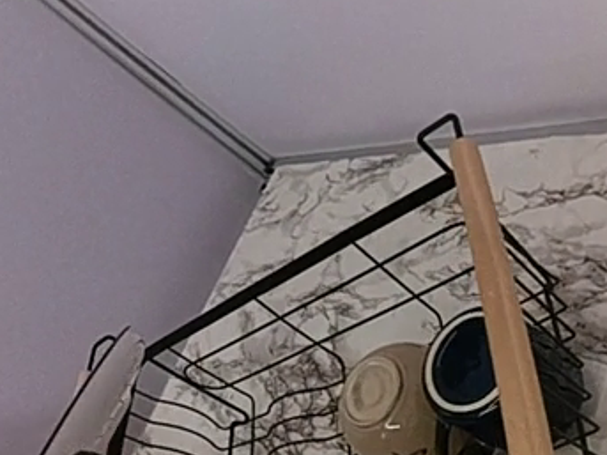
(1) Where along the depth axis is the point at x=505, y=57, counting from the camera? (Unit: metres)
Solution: The distance from the camera to the point at x=505, y=57 is 0.537 meters.
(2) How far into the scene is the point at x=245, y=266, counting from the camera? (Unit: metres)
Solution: In camera coordinates, the point at x=245, y=266 has a depth of 0.877 meters.
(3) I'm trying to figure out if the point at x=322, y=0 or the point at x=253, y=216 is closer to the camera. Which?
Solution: Of the point at x=322, y=0 and the point at x=253, y=216, the shallower in depth is the point at x=322, y=0.
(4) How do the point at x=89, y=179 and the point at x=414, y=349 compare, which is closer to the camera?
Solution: Between the point at x=414, y=349 and the point at x=89, y=179, the nearer to the camera turns out to be the point at x=414, y=349.
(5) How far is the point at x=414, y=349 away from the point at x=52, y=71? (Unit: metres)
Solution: The point at x=414, y=349 and the point at x=52, y=71 sit about 0.664 meters from each other.
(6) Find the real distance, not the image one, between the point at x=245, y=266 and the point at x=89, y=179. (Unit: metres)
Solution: distance from the point at x=245, y=266 to the point at x=89, y=179 is roughly 0.265 meters
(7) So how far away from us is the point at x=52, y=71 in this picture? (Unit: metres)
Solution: Relative to the camera, the point at x=52, y=71 sits at a depth of 0.827 meters.
